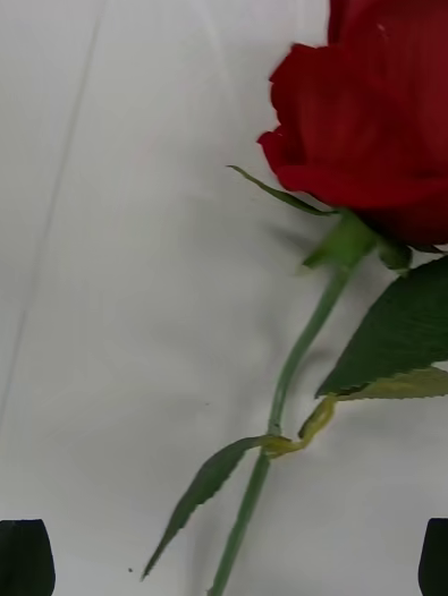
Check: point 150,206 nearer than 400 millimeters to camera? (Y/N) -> Y
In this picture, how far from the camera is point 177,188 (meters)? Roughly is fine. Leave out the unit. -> 0.17
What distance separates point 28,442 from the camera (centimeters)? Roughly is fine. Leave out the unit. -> 20
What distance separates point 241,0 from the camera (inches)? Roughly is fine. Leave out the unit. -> 6
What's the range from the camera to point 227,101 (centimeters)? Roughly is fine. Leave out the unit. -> 16
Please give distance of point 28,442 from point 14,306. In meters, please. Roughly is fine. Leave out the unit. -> 0.06
